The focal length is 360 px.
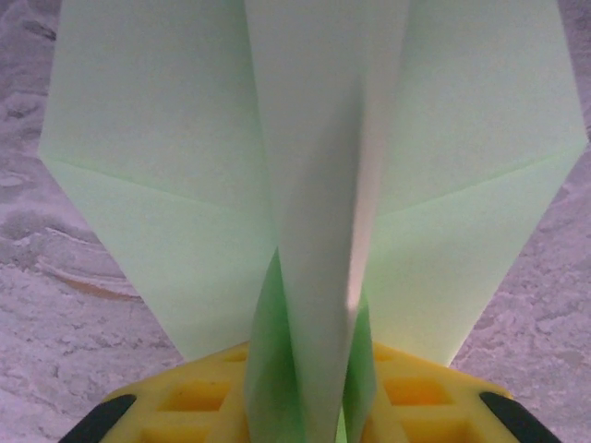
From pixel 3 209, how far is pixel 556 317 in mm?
141

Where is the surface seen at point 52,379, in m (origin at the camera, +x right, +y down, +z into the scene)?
(-0.064, 0.041, 0.092)

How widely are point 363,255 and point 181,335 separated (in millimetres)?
50

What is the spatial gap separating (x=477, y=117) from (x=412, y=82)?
0.058ft

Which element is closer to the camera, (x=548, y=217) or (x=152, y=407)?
(x=152, y=407)

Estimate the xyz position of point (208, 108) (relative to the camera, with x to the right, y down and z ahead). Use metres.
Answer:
(-0.021, -0.026, 0.081)

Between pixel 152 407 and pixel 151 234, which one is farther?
pixel 151 234

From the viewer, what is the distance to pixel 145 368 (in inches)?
3.65

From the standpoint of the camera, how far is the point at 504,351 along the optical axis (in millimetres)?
97

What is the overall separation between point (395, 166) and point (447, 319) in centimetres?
4.2

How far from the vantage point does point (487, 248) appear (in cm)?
9.0

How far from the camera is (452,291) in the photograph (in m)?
0.092

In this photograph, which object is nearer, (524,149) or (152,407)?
(152,407)

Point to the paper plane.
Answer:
[314, 166]

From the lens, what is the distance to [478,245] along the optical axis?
0.090 meters

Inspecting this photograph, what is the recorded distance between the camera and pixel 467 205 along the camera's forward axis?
0.088 metres

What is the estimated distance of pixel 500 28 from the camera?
0.081 meters

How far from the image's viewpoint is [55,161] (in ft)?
0.269
